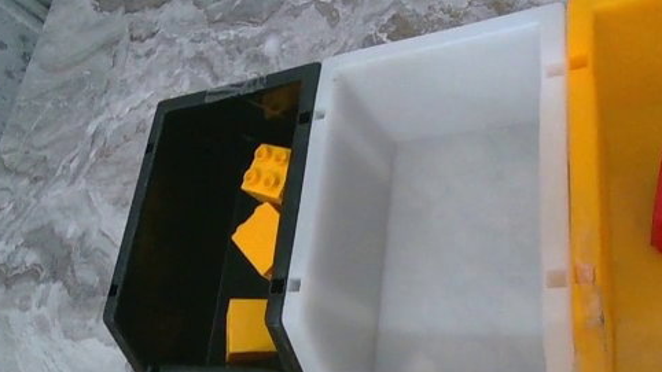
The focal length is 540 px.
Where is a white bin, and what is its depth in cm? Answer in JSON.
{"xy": [427, 304], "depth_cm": 29.2}
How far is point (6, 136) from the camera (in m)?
0.585
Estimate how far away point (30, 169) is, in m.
0.538
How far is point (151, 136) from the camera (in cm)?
32.7
